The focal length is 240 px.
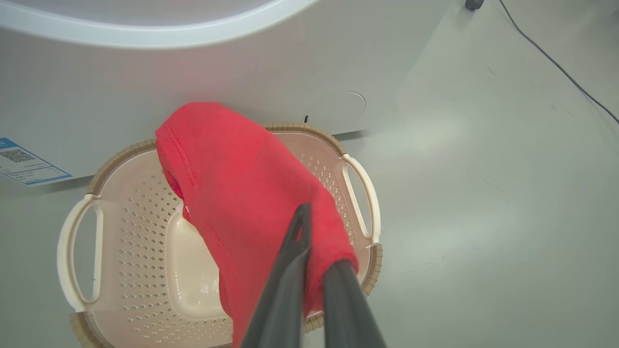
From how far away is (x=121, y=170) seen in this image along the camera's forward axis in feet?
0.818

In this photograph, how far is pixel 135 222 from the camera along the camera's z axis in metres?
0.281

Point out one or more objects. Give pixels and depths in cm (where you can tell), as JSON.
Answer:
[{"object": "clothes", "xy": [242, 183]}, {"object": "black cable", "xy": [555, 63]}, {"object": "cream basket", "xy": [140, 242], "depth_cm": 28.5}]

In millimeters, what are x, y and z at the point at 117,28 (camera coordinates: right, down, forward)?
(-169, -138, 198)

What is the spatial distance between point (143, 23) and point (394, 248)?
471 millimetres

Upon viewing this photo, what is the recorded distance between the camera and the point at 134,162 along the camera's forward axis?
0.255 metres

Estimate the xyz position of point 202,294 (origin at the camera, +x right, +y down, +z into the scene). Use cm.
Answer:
(-14.5, 15.0, 31.7)

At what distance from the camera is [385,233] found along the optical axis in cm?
44.7

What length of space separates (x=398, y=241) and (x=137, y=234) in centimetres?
41.8

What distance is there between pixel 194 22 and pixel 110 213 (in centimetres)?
21.3

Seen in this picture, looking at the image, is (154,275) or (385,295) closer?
(154,275)

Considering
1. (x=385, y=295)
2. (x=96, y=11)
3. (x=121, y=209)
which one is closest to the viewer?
(x=96, y=11)

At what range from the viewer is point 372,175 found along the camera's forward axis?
1.591 ft

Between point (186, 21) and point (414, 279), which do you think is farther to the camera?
point (414, 279)

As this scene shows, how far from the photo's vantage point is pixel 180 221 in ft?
1.158

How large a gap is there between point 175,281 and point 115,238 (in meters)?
0.106

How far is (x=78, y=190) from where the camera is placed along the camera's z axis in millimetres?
343

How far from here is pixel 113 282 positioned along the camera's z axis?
0.748 feet
